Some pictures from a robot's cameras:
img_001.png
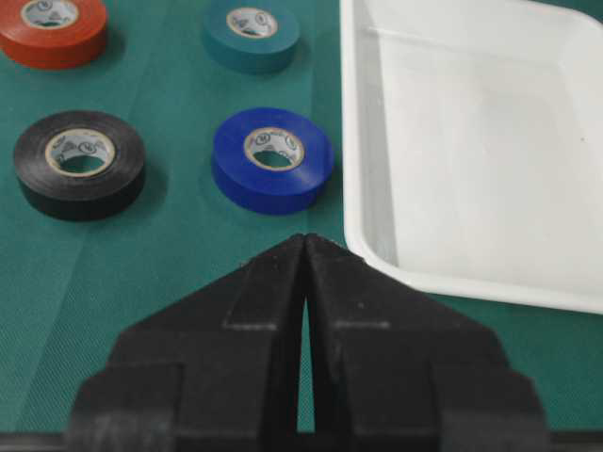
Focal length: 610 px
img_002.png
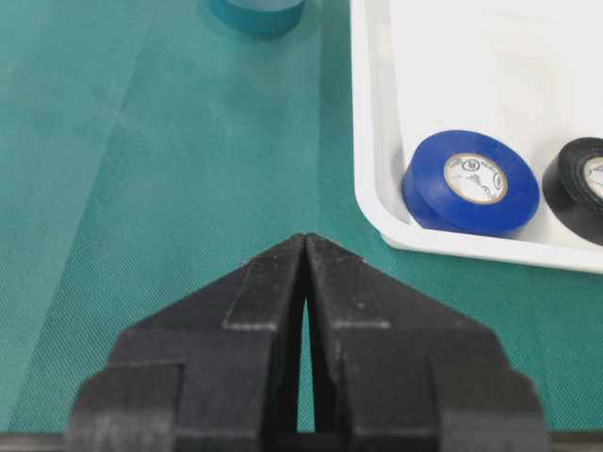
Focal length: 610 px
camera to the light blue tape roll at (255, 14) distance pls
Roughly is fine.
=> around 42 cm
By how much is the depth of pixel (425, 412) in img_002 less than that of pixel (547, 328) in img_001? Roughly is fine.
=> 29 cm
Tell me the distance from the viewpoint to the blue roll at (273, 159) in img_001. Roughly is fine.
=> around 39 cm
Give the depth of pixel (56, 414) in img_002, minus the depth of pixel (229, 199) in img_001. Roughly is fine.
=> -11 cm
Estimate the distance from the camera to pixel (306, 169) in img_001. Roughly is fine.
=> around 37 cm
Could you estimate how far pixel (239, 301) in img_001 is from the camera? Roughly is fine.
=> around 10 cm
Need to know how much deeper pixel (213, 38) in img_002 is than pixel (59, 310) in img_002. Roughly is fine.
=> around 13 cm
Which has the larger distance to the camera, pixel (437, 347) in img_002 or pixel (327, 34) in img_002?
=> pixel (327, 34) in img_002
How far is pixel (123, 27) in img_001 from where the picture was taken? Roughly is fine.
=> around 45 cm
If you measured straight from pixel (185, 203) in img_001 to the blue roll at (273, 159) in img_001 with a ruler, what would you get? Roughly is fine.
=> around 7 cm
